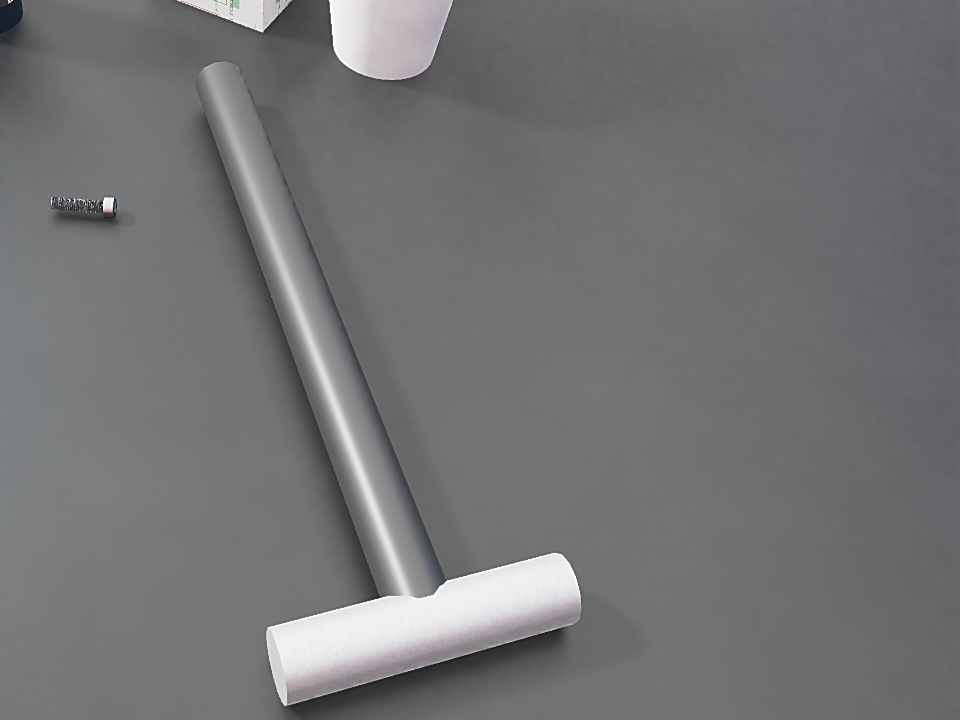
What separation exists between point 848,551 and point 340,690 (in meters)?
0.220

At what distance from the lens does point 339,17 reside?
24.86 inches

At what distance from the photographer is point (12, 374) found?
1.609 ft

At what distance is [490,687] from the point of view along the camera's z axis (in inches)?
17.22

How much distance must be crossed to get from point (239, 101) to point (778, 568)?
328mm

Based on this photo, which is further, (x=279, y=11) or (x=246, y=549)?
(x=279, y=11)

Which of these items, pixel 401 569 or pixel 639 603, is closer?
pixel 401 569

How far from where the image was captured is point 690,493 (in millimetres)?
508

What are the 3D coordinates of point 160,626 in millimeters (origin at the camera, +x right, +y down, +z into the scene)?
(-114, 95, 432)

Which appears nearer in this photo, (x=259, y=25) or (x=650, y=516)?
(x=650, y=516)

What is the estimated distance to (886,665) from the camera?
47.0cm

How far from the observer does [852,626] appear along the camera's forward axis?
479mm

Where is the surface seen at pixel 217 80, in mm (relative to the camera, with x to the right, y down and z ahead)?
(-128, -136, 590)

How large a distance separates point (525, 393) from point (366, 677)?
157mm

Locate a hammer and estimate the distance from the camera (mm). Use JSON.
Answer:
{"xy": [362, 463], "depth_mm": 461}

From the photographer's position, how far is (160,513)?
0.461m

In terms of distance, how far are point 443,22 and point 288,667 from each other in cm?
37.1

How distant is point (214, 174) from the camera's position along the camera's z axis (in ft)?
1.915
